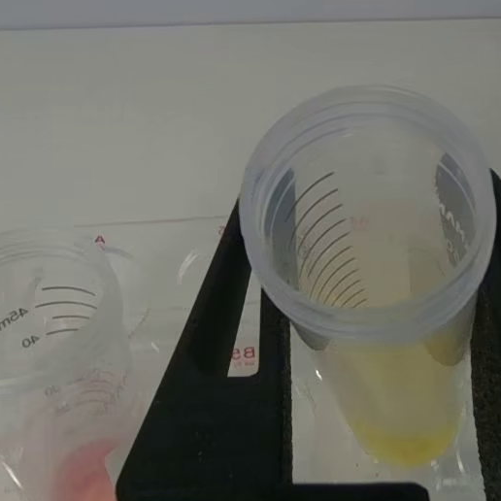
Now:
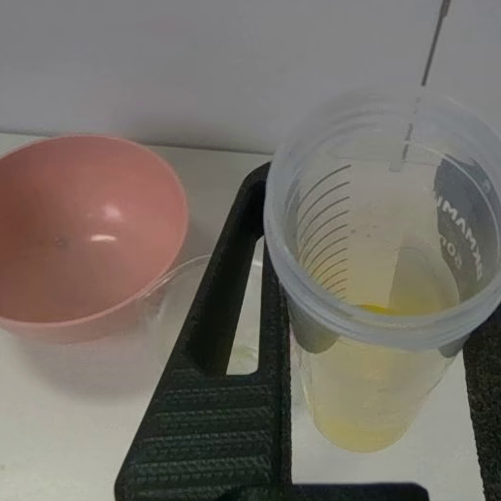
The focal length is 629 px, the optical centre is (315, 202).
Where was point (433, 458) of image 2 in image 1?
out of view
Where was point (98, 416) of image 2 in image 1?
out of view
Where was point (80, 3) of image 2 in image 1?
out of view
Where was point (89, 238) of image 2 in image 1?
out of view
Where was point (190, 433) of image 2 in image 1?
on the gripper
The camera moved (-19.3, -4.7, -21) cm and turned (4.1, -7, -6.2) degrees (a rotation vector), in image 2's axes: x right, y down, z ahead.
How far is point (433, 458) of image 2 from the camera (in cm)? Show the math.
Match in image 1: out of view, so can't triangulate
Depth by eye: about 39.6 cm
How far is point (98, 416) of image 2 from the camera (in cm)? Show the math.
Match in image 1: out of view, so can't triangulate
Depth by eye: about 39.9 cm
